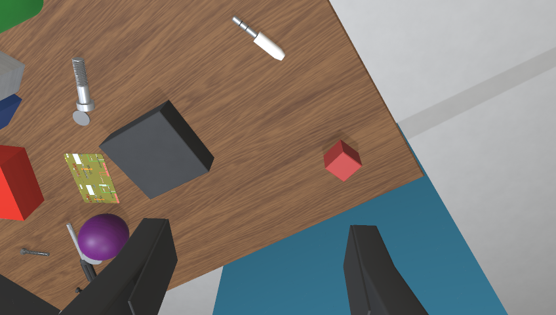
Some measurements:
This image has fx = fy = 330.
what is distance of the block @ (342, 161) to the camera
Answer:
The distance between the lens and the block @ (342, 161) is 38.9 cm.
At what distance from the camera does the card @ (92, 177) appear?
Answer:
From where the picture was taken, the card @ (92, 177) is about 45.9 cm away.
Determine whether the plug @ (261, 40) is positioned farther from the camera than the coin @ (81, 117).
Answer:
No
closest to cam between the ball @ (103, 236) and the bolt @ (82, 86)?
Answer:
Looking at the ball @ (103, 236) and the bolt @ (82, 86), what sits nearer the lens is the bolt.
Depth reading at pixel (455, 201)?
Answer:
Seen from the camera, pixel (455, 201) lies at a depth of 135.2 cm.
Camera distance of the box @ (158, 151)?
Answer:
The box @ (158, 151) is at a depth of 39.1 cm.
